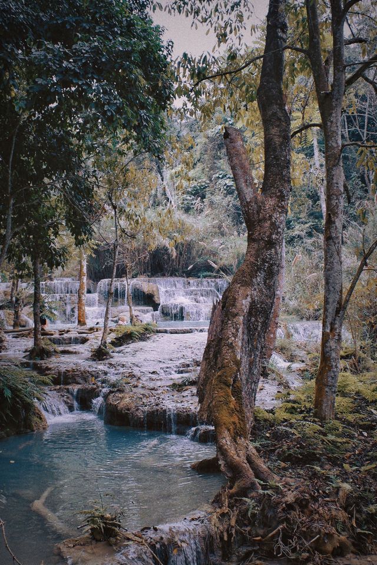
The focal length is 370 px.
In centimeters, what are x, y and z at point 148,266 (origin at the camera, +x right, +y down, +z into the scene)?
(-295, -118, 2711)

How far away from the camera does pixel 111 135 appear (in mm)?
8234

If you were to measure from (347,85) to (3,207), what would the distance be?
6232 mm

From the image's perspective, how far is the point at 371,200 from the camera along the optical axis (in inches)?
523

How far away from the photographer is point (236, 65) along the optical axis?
222 inches

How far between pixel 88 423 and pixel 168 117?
5907 millimetres

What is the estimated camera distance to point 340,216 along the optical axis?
4.22 m

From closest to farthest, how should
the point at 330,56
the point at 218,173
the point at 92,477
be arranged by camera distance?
the point at 92,477 → the point at 330,56 → the point at 218,173

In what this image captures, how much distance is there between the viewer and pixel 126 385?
809 centimetres

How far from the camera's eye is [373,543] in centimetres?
258

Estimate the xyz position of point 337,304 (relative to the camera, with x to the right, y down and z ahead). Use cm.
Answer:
(165, 25, 412)

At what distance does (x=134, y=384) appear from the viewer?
8211 mm

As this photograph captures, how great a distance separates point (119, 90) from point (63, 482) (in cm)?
579

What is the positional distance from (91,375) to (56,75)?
6.22 metres

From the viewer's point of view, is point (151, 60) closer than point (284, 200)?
No

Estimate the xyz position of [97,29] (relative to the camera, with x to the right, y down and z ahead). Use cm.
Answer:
(-142, -394, 578)

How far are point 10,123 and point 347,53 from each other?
76.6 feet

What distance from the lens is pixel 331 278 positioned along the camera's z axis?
13.8ft

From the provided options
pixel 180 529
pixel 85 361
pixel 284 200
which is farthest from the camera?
pixel 85 361

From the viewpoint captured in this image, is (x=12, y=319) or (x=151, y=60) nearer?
(x=151, y=60)

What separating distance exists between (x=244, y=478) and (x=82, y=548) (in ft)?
4.39

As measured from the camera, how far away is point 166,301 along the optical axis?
22141 millimetres

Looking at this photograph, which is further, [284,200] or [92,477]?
[92,477]
